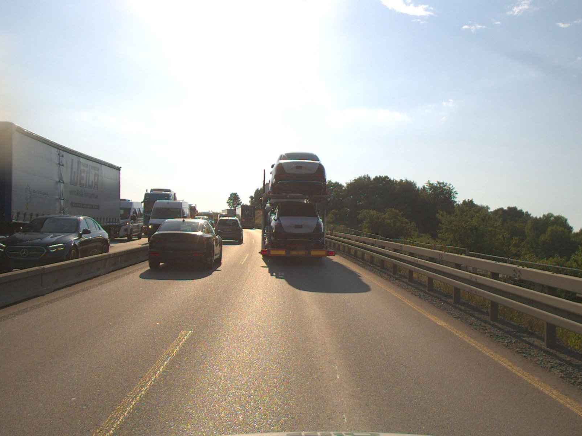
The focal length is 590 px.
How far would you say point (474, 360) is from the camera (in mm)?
6445

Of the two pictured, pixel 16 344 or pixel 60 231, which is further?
pixel 60 231

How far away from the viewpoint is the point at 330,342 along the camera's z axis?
7.32m

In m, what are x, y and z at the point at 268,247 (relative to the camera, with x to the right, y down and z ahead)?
(-0.78, 0.97, 20.38)

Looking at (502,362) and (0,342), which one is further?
(0,342)

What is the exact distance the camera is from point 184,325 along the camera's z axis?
8.34m

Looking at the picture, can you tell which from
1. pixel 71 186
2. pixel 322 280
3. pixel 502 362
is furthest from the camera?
pixel 71 186

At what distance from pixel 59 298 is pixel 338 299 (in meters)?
5.24

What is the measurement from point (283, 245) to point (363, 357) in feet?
47.6

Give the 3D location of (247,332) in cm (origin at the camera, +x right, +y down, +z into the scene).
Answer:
(-58, 148, 795)

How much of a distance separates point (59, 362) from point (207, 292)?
19.4 feet

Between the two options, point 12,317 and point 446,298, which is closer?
point 12,317

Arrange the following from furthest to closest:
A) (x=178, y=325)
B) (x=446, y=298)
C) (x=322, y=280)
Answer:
(x=322, y=280) > (x=446, y=298) > (x=178, y=325)

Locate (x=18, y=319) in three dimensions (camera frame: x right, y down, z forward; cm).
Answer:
(-403, 143, 878)

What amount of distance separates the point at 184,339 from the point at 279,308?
9.60 ft

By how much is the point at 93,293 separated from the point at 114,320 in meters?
3.09

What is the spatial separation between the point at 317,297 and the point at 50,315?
16.0 ft

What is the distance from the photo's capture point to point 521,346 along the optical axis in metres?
7.28

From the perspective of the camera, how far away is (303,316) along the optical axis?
376 inches

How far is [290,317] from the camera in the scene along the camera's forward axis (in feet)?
30.4

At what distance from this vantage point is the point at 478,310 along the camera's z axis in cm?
1037

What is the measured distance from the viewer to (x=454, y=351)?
6963mm

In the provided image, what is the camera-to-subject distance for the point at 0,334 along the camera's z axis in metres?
7.56
